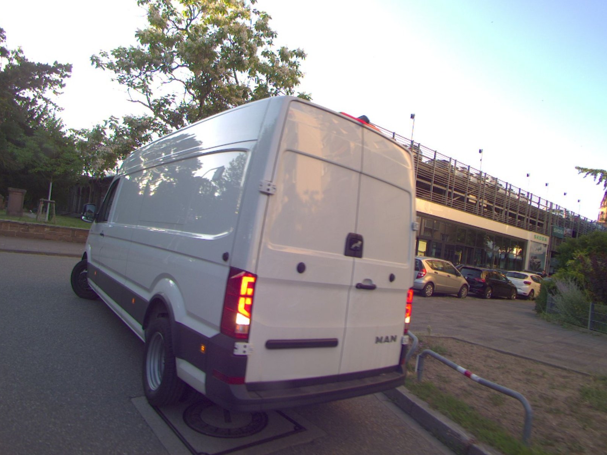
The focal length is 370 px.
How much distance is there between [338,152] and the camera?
2852 millimetres

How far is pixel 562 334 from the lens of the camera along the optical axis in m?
8.55

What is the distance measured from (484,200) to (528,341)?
30870 mm

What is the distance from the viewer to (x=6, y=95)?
3066cm

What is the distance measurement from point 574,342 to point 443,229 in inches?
2055

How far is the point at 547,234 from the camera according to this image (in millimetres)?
47422

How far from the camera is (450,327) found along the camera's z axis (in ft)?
26.6

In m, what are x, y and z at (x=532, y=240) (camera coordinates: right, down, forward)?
(25.68, 1.43, 41.57)

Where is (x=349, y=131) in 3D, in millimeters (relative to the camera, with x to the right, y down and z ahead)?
(364, -721, 2938)

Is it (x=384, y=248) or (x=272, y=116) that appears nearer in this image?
(x=272, y=116)

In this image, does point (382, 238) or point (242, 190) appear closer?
point (242, 190)

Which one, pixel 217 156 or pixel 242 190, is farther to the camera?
pixel 217 156

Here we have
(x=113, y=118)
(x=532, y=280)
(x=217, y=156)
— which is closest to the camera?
(x=217, y=156)

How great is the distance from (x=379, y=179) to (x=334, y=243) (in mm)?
734

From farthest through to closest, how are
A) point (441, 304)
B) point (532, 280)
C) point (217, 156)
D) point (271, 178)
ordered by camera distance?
point (532, 280), point (441, 304), point (217, 156), point (271, 178)

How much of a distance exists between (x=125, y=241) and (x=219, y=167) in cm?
231

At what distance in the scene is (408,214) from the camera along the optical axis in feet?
11.2

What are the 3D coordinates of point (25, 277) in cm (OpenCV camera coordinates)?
(-558, 97, 756)

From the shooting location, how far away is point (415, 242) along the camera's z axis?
350 centimetres

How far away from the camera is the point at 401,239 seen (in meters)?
3.36

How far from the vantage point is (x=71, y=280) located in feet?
26.4

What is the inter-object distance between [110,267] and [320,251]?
3591 mm

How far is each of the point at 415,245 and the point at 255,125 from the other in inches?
71.6
